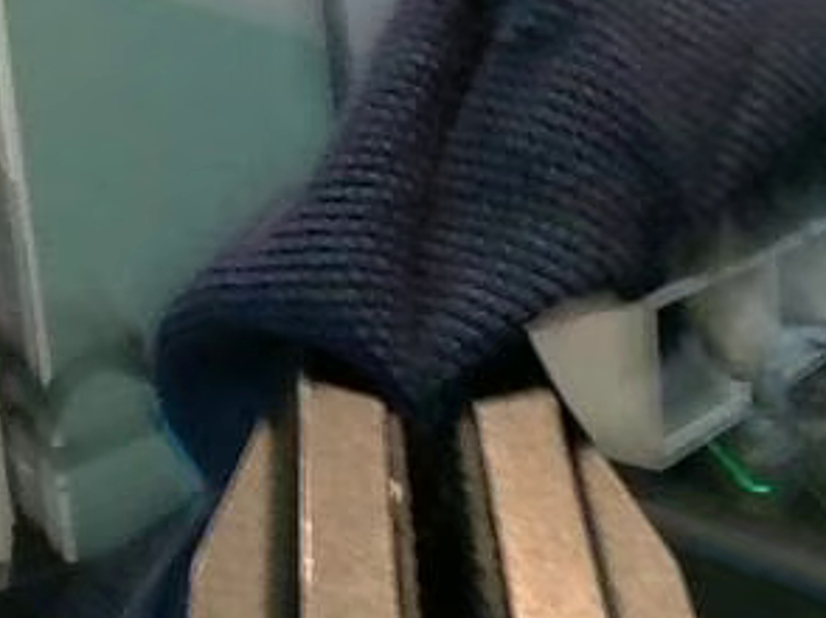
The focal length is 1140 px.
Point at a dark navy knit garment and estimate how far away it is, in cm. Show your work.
Pixel: (574, 94)
Endpoints: (391, 25), (595, 290)
Size in pixels = √((595 − 391)² + (290 − 25)²) = 334 px
True size ≈ 2.8 cm
Distance from the camera = focal length × true size ÷ size in pixels = 1140 × 2.8 ÷ 334 = 9.6 cm
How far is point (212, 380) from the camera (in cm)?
10.3
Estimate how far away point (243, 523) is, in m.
0.074
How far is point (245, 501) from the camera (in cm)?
7.6
